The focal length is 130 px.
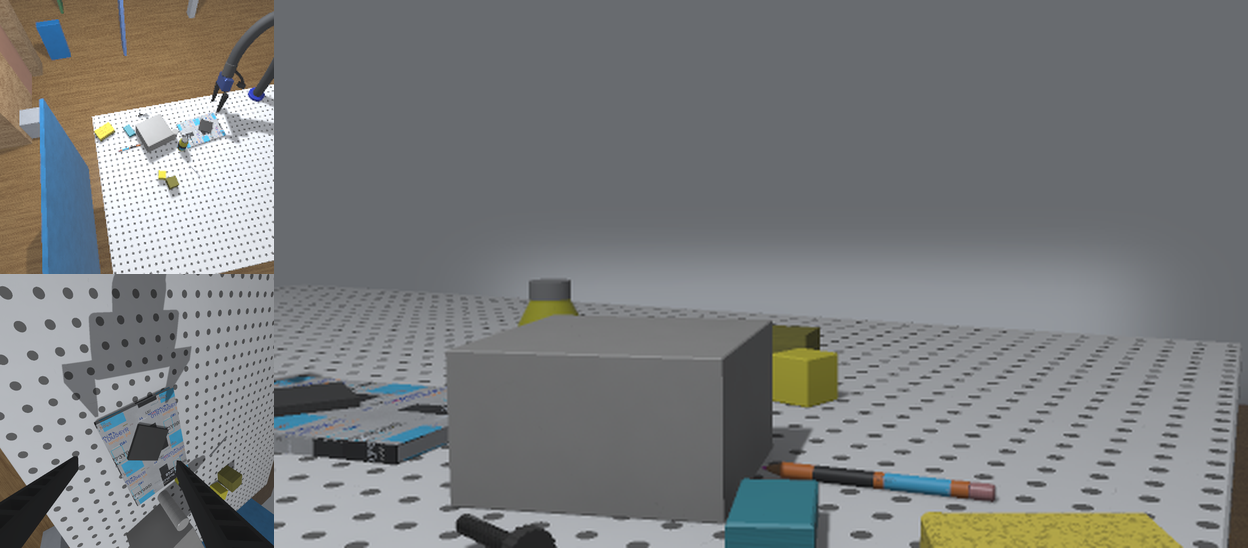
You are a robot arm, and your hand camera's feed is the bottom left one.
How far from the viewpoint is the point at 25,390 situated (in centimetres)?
16.1

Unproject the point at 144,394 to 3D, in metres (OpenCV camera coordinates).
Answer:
(0.014, -0.031, 0.234)

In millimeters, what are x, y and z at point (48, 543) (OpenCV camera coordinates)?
(-735, 1096, 1070)

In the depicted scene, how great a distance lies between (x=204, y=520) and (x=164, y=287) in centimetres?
28.1

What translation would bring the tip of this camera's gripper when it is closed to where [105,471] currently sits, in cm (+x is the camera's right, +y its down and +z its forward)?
(-4.9, 5.5, 10.6)

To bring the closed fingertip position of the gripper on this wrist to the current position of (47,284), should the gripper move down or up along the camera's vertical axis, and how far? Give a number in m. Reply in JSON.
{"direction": "up", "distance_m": 0.198}

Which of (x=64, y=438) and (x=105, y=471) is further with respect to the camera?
(x=105, y=471)

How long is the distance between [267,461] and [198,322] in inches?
29.74

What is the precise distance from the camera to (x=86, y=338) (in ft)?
0.57

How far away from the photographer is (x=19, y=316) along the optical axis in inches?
5.57

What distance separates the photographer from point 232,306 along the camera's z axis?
264 millimetres

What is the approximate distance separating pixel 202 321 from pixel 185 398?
0.482 ft

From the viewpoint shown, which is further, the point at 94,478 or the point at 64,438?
the point at 94,478

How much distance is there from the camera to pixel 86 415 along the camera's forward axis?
0.20 metres

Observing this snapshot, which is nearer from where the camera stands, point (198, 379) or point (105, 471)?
point (105, 471)

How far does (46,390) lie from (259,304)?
470 mm

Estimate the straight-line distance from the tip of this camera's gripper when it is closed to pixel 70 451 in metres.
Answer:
0.12

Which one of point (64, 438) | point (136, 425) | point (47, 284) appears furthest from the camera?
point (136, 425)

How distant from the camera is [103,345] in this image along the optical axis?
184 mm

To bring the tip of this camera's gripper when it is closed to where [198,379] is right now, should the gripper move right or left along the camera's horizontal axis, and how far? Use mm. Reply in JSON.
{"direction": "right", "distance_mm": 144}

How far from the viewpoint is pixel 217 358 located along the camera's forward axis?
28.7 centimetres

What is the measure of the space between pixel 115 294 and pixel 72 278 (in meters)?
0.05

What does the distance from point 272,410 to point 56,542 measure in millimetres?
1700

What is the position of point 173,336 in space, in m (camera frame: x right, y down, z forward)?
(0.063, -0.130, 0.226)

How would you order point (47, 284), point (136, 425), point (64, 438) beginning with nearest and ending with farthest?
point (47, 284)
point (64, 438)
point (136, 425)

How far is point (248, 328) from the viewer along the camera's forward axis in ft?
0.99

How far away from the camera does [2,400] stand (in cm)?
15.5
